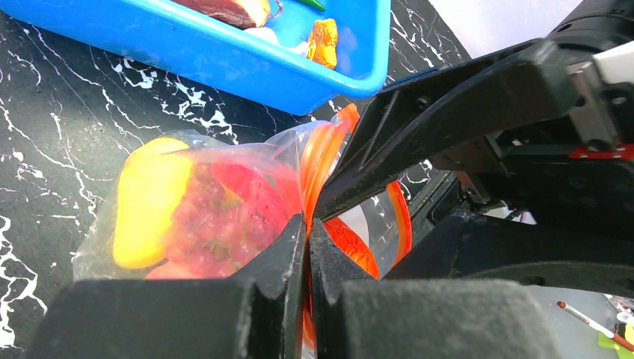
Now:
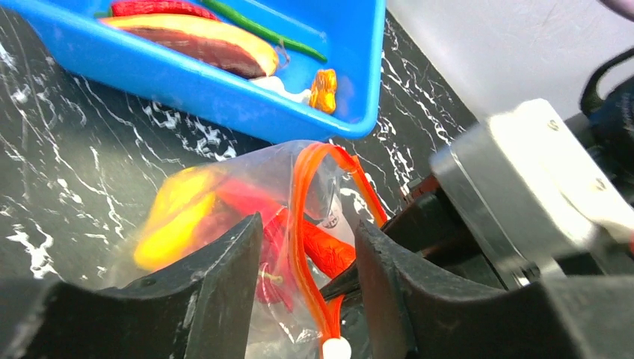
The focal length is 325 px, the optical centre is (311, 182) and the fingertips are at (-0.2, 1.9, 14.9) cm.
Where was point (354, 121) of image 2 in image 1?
[361, 77]
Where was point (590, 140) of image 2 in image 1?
out of view
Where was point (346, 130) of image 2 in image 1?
[353, 87]
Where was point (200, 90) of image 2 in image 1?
[180, 44]
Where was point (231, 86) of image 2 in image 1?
[216, 34]
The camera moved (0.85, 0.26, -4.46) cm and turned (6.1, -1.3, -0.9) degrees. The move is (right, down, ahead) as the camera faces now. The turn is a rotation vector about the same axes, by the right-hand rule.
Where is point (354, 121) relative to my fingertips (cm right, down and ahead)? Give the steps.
Same point in image 1: (361, 77)
Lens distortion: small
Corrected for the turn = (361, 77) rotated by (-6.1, 1.3, 0.9) degrees = (368, 115)
Parallax in x = 368 − 354 = 14 px
Pixels from centre = 368 − 311 = 57 px
Depth = (focal length × move right − pixels from centre × move ahead) / parallax = (325 × 0.85 − 57 × (-4.46)) / 14 = (276.25 − (-254.22)) / 14 = 530.47 / 14 = 37.9 cm
Right of the camera = (x − centre x) × depth / focal length = (354 − 311) × 37.9 / 325 = 5.0 cm
Down from the camera = (y − centre y) × depth / focal length = (121 − 182) × 37.9 / 325 = -7.1 cm
Offset = (right, down, depth) − fingertips = (5.0, -7.1, 37.9) − (-0.2, 1.9, 14.9) = (5.2, -9.0, 23.0) cm
Would closing now pinch that exact spot? no
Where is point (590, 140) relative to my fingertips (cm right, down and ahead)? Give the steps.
Same point in image 1: out of view, so can't triangulate
Estimated depth ≈ 15.1 cm
Right of the camera ≈ 13.2 cm
Down from the camera ≈ -2.0 cm
Offset = (right, down, depth) − fingertips = (13.2, -2.0, 15.1) − (-0.2, 1.9, 14.9) = (13.4, -3.9, 0.2) cm
Would closing now pinch that exact spot? no
